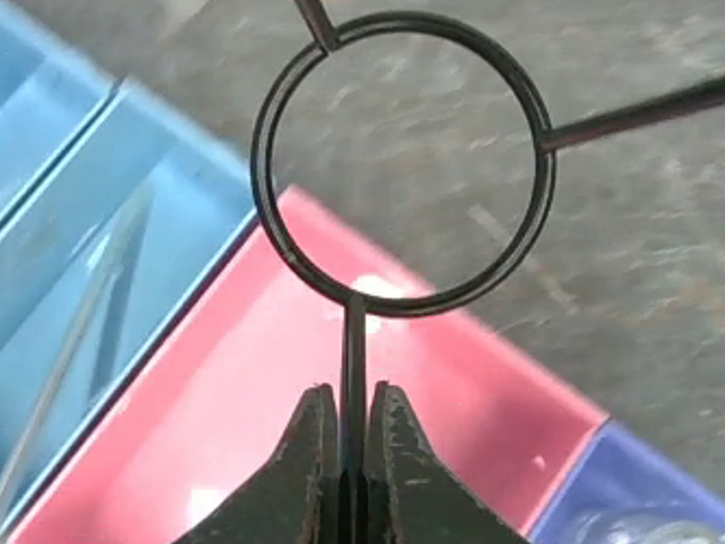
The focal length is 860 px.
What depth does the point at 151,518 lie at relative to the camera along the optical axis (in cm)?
36.8

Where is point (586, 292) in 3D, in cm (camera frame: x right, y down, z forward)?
(10.6, 1.0, 40.3)

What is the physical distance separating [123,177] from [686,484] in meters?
0.267

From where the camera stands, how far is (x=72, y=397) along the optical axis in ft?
1.249

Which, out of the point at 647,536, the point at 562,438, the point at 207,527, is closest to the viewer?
the point at 207,527

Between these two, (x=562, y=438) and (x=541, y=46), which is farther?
(x=541, y=46)

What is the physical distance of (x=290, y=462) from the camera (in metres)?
0.106

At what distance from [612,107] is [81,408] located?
29.1cm

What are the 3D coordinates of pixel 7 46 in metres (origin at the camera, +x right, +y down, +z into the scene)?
(-0.154, -0.098, 0.374)

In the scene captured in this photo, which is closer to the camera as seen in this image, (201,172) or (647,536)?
(647,536)

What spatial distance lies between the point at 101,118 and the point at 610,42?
0.833 ft

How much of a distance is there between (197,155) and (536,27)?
0.637ft

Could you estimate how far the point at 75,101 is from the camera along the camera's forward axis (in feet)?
1.282

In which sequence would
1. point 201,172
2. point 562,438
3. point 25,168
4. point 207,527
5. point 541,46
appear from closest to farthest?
point 207,527 < point 562,438 < point 201,172 < point 25,168 < point 541,46

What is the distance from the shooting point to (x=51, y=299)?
39.0 centimetres

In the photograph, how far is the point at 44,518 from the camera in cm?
31.4

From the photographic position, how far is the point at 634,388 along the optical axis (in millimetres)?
393

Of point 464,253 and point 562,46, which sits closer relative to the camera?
point 464,253

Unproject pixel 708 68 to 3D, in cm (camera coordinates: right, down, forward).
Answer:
(17.5, -10.3, 43.3)

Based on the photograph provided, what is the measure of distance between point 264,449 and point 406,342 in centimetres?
8.0

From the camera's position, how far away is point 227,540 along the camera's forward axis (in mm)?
82

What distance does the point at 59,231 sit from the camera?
365 millimetres

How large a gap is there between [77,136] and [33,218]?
0.037m
